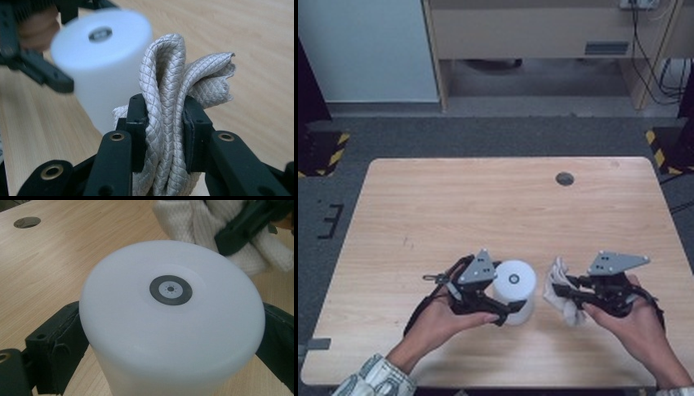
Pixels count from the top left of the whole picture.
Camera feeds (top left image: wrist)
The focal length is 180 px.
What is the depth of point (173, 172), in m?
0.082
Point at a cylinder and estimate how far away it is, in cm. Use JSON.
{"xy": [97, 59], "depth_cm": 12.0}
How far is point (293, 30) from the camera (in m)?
0.293
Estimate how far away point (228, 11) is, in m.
0.360
